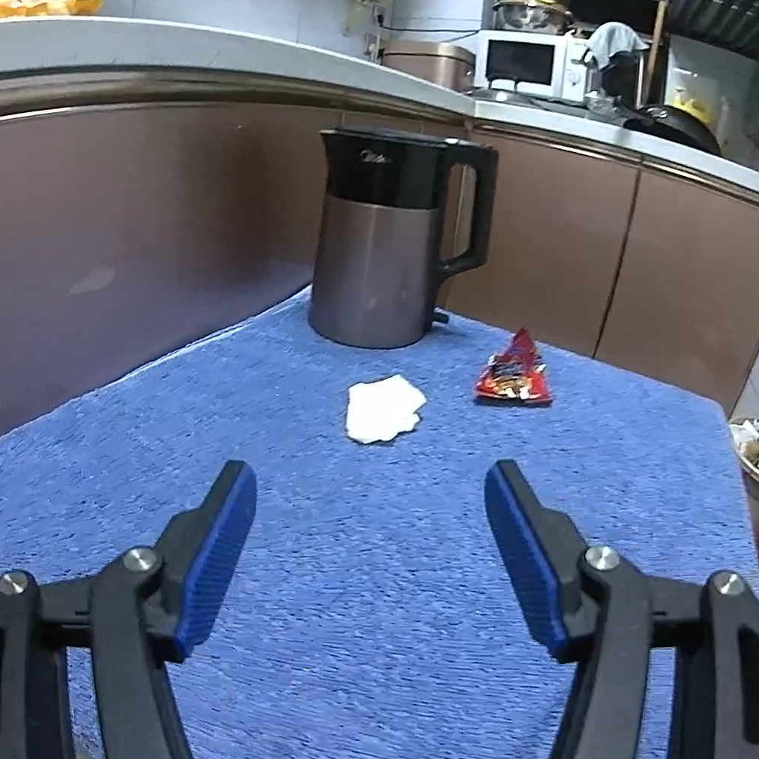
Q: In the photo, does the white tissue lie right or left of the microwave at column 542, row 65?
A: Left.
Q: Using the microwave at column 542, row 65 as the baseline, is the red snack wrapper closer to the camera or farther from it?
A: Closer.
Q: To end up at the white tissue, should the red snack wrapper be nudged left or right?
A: Left.
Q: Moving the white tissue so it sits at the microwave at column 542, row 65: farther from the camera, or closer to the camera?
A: Farther.
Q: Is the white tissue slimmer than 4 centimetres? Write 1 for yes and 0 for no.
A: 0
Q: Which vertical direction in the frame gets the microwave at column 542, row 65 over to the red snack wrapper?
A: Down.
